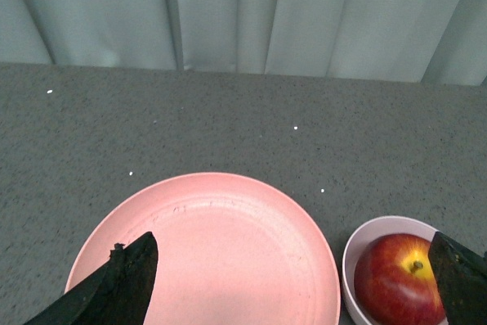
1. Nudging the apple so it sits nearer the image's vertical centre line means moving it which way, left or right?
left
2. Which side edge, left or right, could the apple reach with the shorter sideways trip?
right
